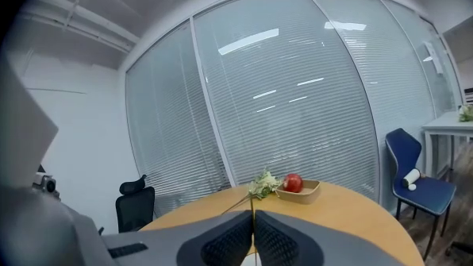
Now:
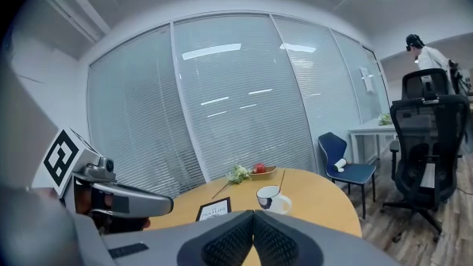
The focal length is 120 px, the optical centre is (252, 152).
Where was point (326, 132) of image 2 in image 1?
[396, 128]
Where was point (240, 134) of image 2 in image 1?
[274, 129]
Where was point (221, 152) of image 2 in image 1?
[249, 152]
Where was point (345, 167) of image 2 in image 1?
[417, 183]
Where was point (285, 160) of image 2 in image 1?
[337, 167]
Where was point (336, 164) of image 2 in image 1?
[406, 177]
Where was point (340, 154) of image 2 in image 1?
[412, 161]
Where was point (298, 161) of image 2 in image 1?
[358, 168]
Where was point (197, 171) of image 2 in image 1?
[222, 173]
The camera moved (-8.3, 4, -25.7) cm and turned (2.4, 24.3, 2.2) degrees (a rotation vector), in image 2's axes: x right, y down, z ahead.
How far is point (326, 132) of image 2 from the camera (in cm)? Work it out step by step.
In image 1: (396, 128)
Lens distortion: too large to triangulate
Depth by eye ≈ 123.2 cm
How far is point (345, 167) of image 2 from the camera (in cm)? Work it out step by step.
In image 1: (417, 183)
Lens distortion: too large to triangulate
Depth by eye ≈ 109.3 cm
